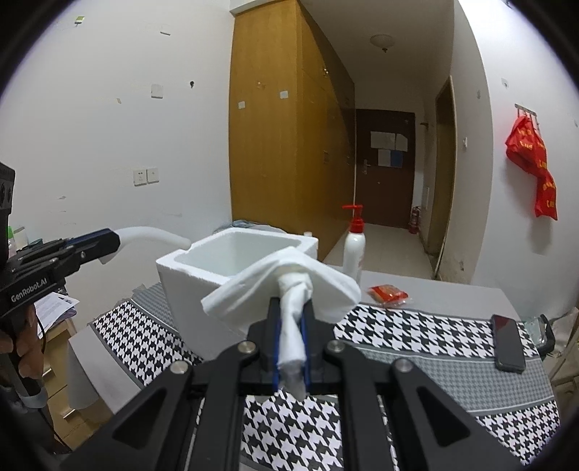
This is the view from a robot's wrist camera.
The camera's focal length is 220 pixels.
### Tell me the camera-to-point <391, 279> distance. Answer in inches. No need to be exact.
The z-distance from the camera to point <391, 279> is 21 in.

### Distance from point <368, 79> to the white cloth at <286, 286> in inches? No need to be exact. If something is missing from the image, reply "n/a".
The white cloth at <286, 286> and point <368, 79> sit about 162 in from each other.

